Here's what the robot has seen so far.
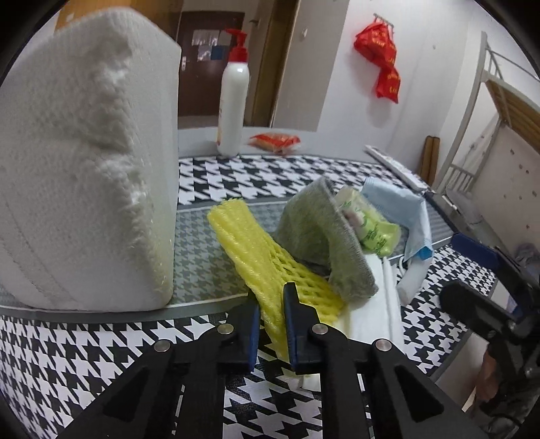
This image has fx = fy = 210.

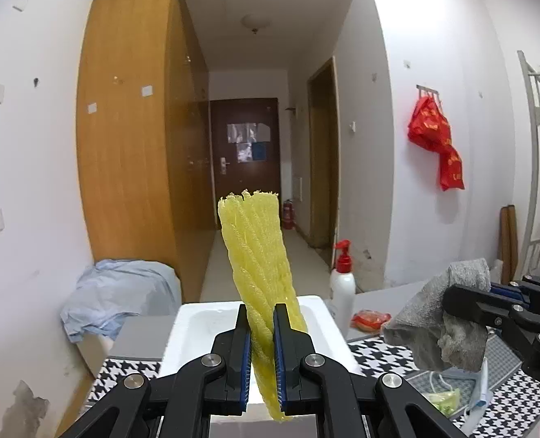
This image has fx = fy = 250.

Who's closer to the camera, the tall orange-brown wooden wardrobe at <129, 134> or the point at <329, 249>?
The tall orange-brown wooden wardrobe at <129, 134>
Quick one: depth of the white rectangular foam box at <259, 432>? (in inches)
Approx. 5.5 inches
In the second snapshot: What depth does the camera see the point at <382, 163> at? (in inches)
Approx. 56.7 inches
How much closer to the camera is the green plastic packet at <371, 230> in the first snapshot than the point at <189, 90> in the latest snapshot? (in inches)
68.2 inches
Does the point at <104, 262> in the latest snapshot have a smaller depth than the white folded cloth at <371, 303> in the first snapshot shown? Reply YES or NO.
NO
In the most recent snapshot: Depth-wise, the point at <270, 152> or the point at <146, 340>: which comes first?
The point at <146, 340>
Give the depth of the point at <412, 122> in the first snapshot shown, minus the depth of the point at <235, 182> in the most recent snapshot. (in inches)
-97.4 inches
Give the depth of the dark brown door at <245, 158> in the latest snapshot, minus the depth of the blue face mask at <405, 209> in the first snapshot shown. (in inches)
139.9 inches
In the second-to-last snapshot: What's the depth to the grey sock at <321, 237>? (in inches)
Approx. 4.9 inches
